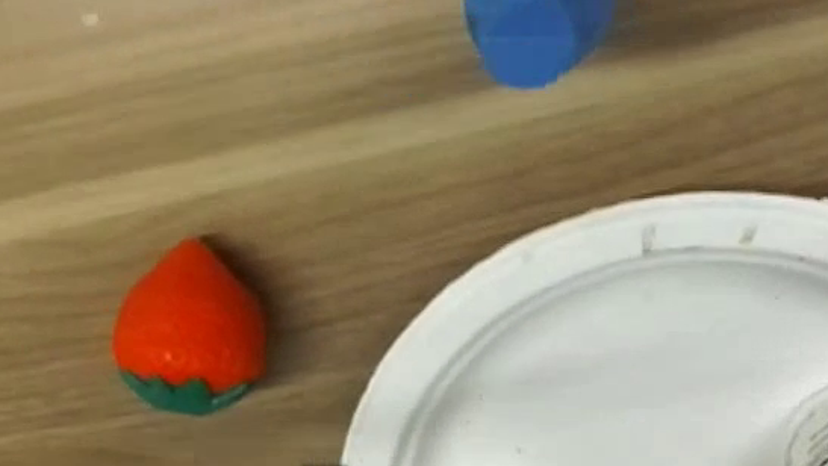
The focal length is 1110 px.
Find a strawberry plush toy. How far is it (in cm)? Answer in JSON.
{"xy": [189, 327], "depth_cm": 30.4}
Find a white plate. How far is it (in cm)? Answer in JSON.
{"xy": [600, 372], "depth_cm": 33.6}
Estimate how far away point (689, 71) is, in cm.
29.6
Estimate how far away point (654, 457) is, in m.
0.35
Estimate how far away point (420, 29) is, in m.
0.30
